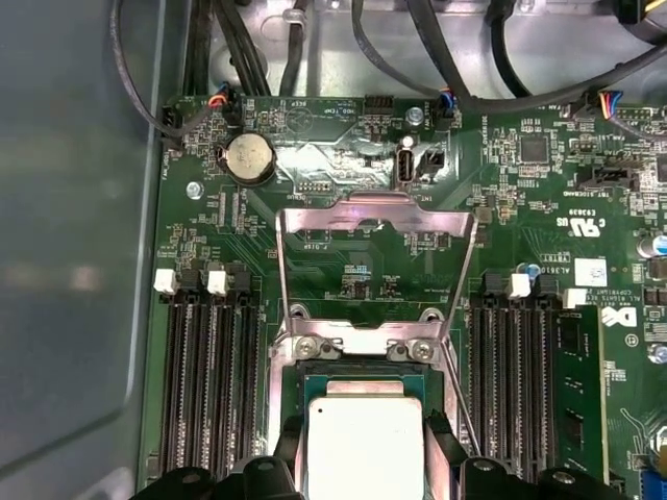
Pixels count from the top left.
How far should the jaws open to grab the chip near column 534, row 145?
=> around 1.2 centimetres
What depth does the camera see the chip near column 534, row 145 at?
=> around 17.7 centimetres
